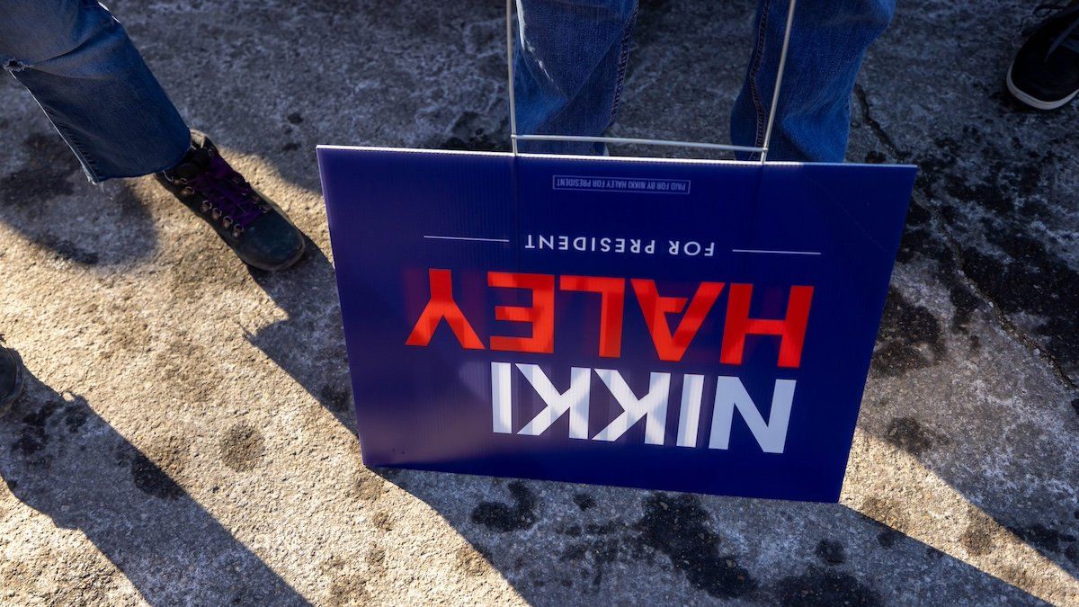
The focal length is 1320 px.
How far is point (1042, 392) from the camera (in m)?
1.795
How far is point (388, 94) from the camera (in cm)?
224.2
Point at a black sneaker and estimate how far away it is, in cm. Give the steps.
Pixel: (233, 208)
Edge pixels: (183, 160), (295, 263)
Apparent size = √((295 − 183)² + (263 − 160)²) = 152 px
Actual size ≈ 22.5 cm
Depth = focal length × actual size ÷ apparent size = 1320 × 22.5 ÷ 152 = 195.4 cm
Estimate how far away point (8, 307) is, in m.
1.929
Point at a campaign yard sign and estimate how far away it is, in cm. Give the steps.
Pixel: (611, 315)
Edge pixels: (340, 293), (875, 327)
Apparent size = √((875 − 340)² + (327 − 293)²) = 536 px
Actual size ≈ 61.1 cm
Depth = focal length × actual size ÷ apparent size = 1320 × 61.1 ÷ 536 = 150.5 cm
